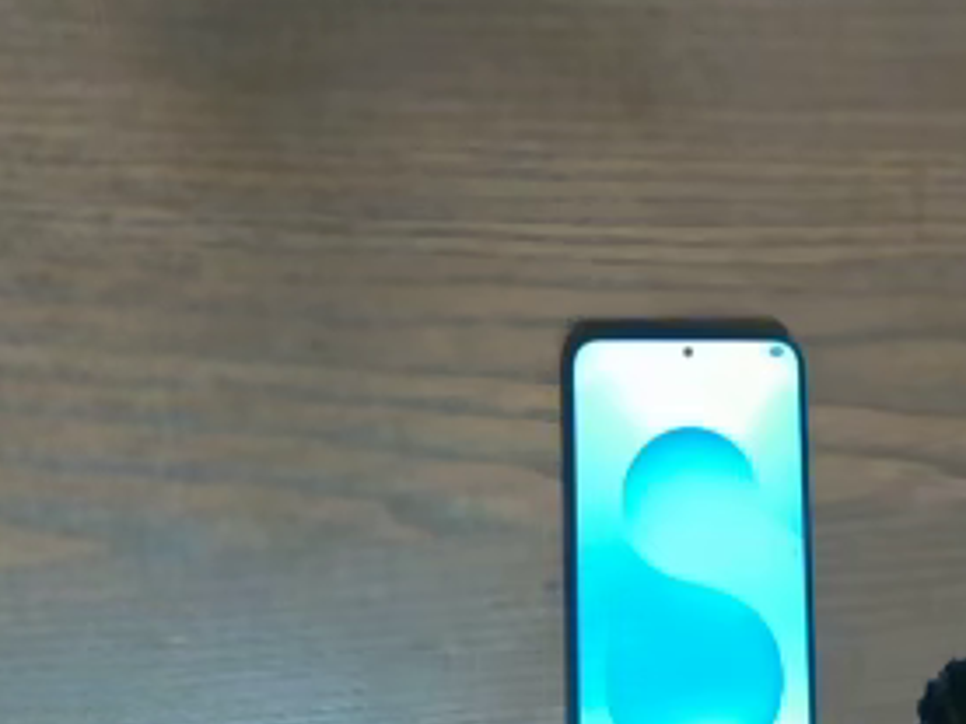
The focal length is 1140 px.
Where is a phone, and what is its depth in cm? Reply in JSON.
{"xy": [684, 386], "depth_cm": 34.3}
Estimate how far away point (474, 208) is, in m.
0.345
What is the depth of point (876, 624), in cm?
35.5
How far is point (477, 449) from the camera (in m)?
0.338
